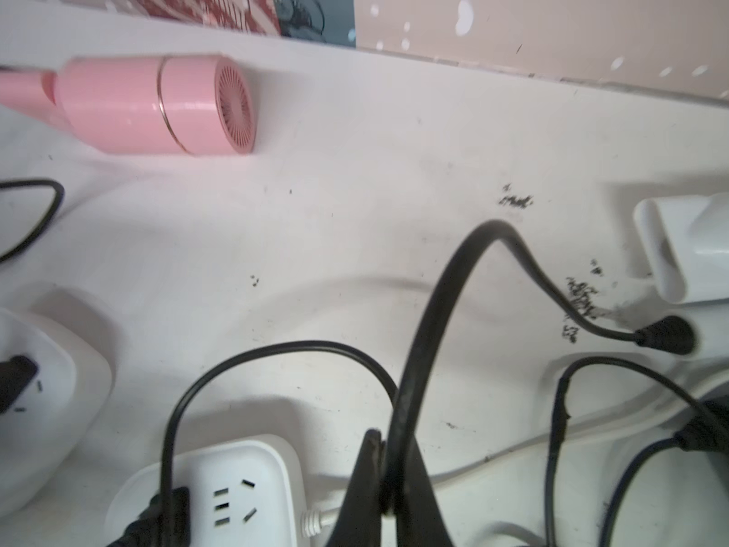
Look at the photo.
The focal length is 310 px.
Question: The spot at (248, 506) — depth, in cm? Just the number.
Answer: 17.0

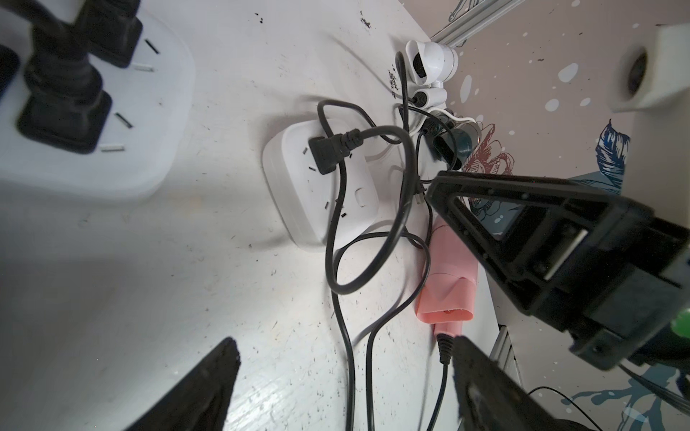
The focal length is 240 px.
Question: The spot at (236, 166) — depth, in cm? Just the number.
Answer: 17.3

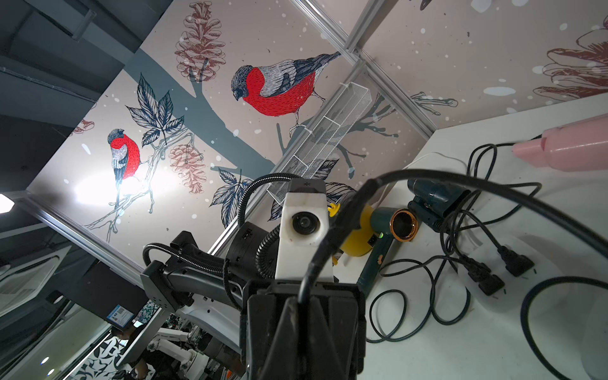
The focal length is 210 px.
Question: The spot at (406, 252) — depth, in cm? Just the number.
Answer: 51.2

